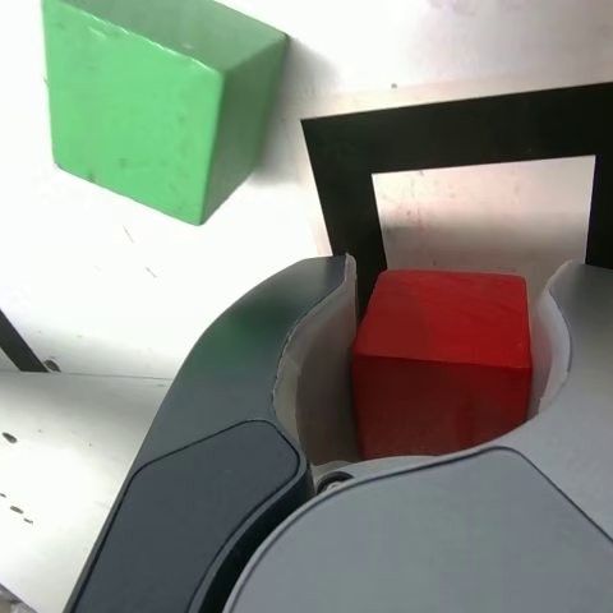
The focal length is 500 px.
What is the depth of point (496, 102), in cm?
12.8
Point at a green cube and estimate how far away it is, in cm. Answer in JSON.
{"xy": [162, 86], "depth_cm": 10.4}
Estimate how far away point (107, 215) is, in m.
0.181
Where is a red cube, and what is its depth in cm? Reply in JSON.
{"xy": [441, 350], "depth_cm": 11.1}
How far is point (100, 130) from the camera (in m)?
0.113
